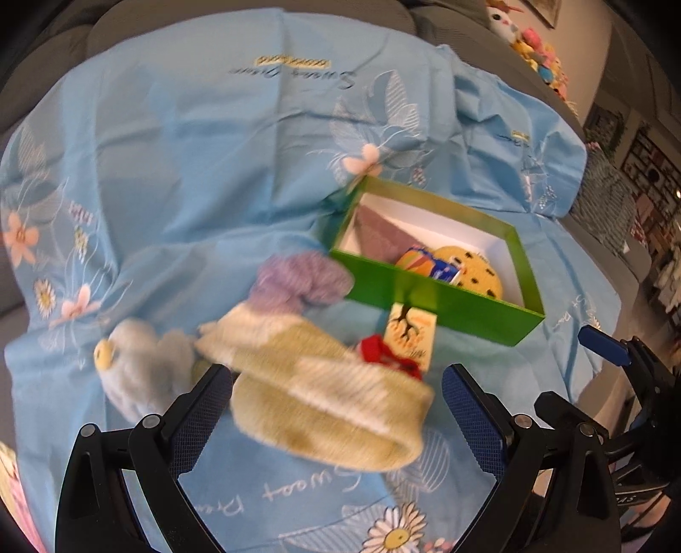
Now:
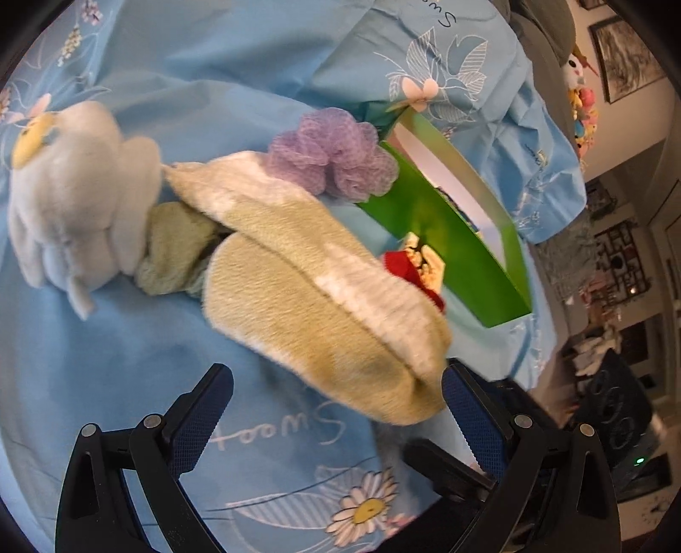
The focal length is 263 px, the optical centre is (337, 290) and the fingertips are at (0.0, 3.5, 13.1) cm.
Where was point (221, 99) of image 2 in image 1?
[214, 255]
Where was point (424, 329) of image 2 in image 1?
[382, 401]
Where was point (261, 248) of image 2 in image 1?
[254, 381]
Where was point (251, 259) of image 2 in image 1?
[250, 388]
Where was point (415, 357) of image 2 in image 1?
[369, 426]
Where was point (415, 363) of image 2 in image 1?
[370, 429]
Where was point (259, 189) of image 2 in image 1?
[252, 335]
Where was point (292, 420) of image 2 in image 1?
[318, 476]
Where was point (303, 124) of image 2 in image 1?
[263, 275]
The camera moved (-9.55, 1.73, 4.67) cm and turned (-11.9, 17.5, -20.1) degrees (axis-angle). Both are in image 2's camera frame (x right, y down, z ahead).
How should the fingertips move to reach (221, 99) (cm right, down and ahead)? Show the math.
Match in image 1: (214, 255)
Lens distortion: too large to triangulate
Depth by eye ≈ 19.2 cm
Right of the camera ≈ -11.6 cm
Down from the camera ≈ -19.1 cm
Offset = (right, down, depth) - fingertips = (-11.6, -19.1, 19.2) - (0.0, 3.5, 13.1) = (-11.6, -22.6, 6.1) cm
Between the fingers? no
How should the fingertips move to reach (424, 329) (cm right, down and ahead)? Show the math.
Match in image 1: (382, 401)
Lens distortion: small
Corrected for the turn = (382, 401) rotated by (11.9, -17.5, 20.1) degrees = (272, 337)
Shift in x = 272 - 424 = -152 px
Pixels from centre = 272 - 337 = -65 px
Depth = (focal length · move right - pixels from centre · move ahead) / shift = (263 · (-9.55) - (-65) · 4.67) / (-152) = (-2511.65 - (-303.55)) / (-152) = -2208.1 / (-152) = 14.5 cm
Right of the camera ≈ 5.0 cm
Down from the camera ≈ 2.2 cm
Offset = (right, down, depth) - fingertips = (5.0, 2.2, 14.5) - (0.0, 3.5, 13.1) = (5.0, -1.3, 1.4) cm
Between the fingers? no
